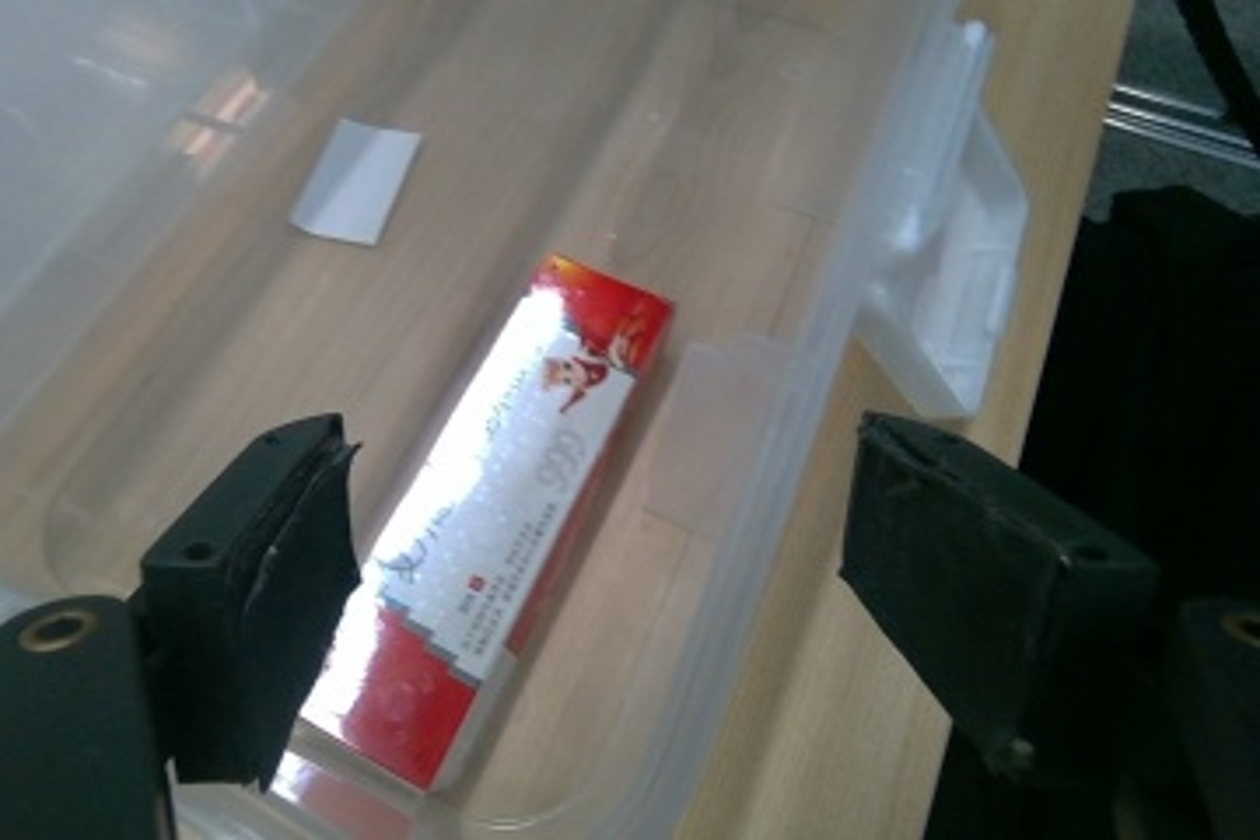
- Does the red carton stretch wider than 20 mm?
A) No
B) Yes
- B
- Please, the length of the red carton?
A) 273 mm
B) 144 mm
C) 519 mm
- B
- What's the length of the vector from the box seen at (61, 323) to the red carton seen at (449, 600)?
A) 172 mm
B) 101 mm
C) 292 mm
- A
